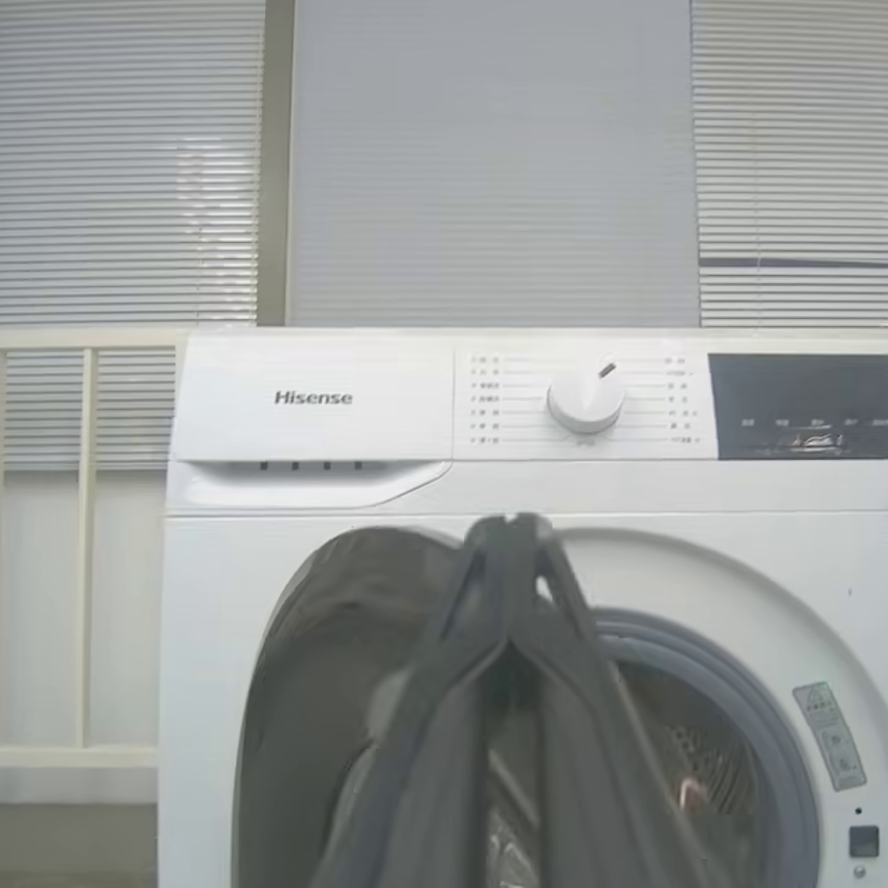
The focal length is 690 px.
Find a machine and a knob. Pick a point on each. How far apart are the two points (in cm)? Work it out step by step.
Machine: pixel (742, 464), depth ≈ 47.1 cm
Knob: pixel (589, 395), depth ≈ 46.6 cm
Difference across the image ≈ 11.6 cm
Depth difference = 47.1 - 46.6 = 0.5 cm
Total distance = √(difference across the image² + depth difference²) = √(11.6² + 0.5²) = 11.6 cm
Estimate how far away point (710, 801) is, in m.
0.480
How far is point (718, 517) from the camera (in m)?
0.464
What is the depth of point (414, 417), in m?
0.475
